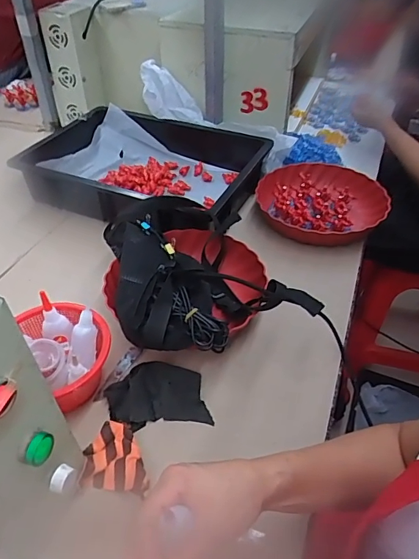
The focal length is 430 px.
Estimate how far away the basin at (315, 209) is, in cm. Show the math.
Opposite edges: (256, 202), (391, 203)
Actual size ≈ 25.9 cm
Size in pixels = sqrt((391 - 256)^2 + (203 - 202)^2) = 135 px
Distance from the camera = focal length * actual size / size in pixels = 430 * 25.9 / 135 = 82.5 cm
